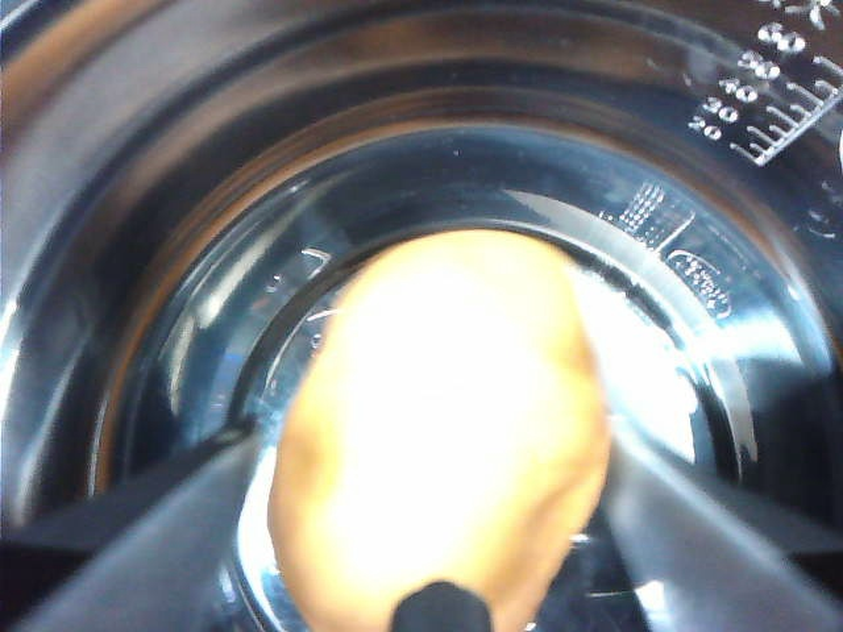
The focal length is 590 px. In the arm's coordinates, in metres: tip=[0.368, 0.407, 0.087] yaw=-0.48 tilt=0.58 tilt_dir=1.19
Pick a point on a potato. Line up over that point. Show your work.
Potato: at (441, 421)
Going straight down, the gripper lands at: (431, 429)
Gap right in the picture: about 0.003 m
Gap up in the picture: about 0.000 m
Picture right, in the arm's axes = (cos(yaw), sin(yaw)) = (cos(-0.48), sin(-0.48)) = (0.887, -0.462)
Picture up, in the arm's axes = (-sin(yaw), cos(yaw)) = (0.462, 0.887)
Move = gap right * picture right + gap up * picture up = 0.003 * (0.887, -0.462) + 0.000 * (0.462, 0.887) = (0.003, -0.001) m
Target = tip + move = (0.368, 0.407) + (0.003, -0.001) = (0.371, 0.406) m
Length of the move = sqrt(0.003^2 + (-0.001)^2) = 0.003 m
Already lined up (within 0.02 m)? 0.003 < 0.02, so yes
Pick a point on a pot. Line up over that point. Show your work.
Pot: at (120, 198)
Going straight down, the gripper lands at: (431, 429)
Gap right in the picture: about -0.067 m
Gap up in the picture: about 0.048 m
Picture right, in the arm's axes = (cos(yaw), sin(yaw)) = (cos(-0.48), sin(-0.48)) = (0.887, -0.462)
Picture up, in the arm's axes = (-sin(yaw), cos(yaw)) = (0.462, 0.887)
Move = gap right * picture right + gap up * picture up = -0.067 * (0.887, -0.462) + 0.048 * (0.462, 0.887) = (-0.037, 0.074) m
Target = tip + move = (0.368, 0.407) + (-0.037, 0.074) = (0.331, 0.481) m
Length of the move = sqrt((-0.037)^2 + 0.074^2) = 0.083 m
Already lined up (within 0.02 m)? 0.083 >= 0.02, so no
